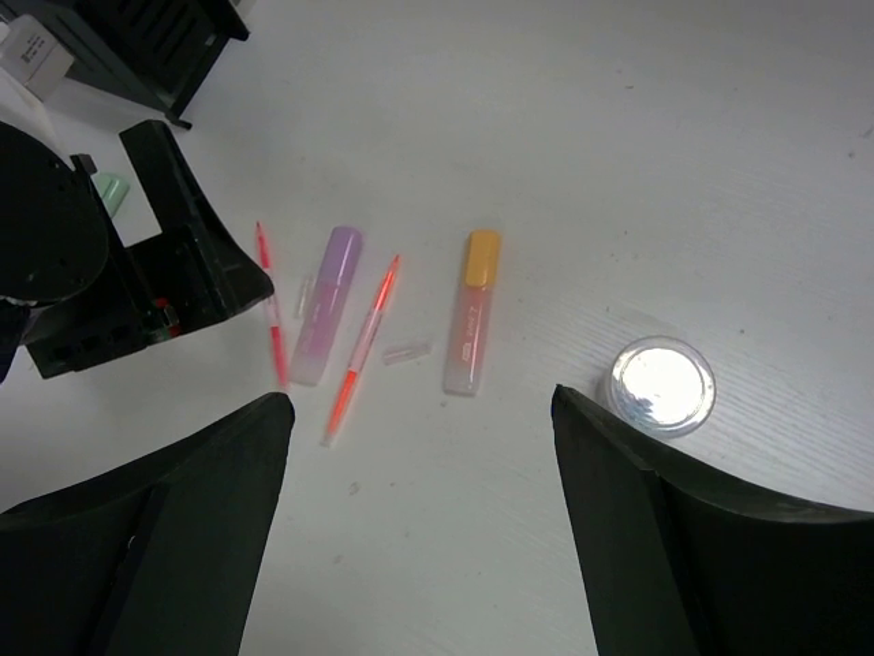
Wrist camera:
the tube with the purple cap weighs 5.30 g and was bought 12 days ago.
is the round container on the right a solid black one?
no, it's clear with a shiny silvery top
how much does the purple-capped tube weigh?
5.30 g
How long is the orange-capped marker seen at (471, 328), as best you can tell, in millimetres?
~119 mm
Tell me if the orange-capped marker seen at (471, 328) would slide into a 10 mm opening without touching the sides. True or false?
false
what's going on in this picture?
black gripper parts hang over a pale tabletop with a few slim pen-like items, some small clear pieces and a round clear container with a shiny top.
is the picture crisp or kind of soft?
a bit soft and grainy
